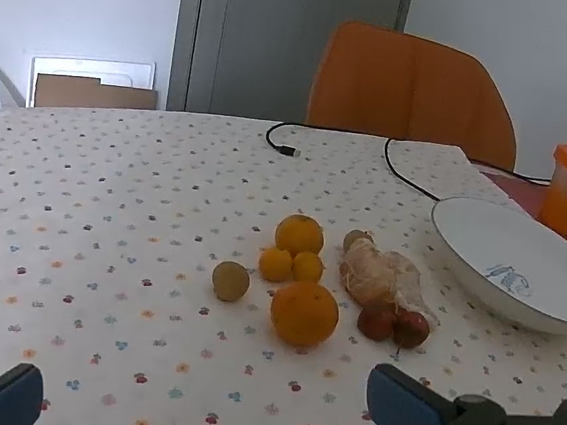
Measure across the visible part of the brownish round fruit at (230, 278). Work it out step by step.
True size ≈ 2.9 cm
Endpoints: (230, 261), (230, 302)
Size in pixels = 302 - 261 = 41 px
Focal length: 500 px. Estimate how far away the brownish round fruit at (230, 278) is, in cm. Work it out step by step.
Depth = focal length * true size / size in pixels = 500 * 2.9 / 41 = 35.4 cm
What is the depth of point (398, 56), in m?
0.868
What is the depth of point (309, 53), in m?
1.784
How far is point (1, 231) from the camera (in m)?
0.366
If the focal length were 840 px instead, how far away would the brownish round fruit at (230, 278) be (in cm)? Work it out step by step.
Depth = focal length * true size / size in pixels = 840 * 2.9 / 41 = 59.4 cm
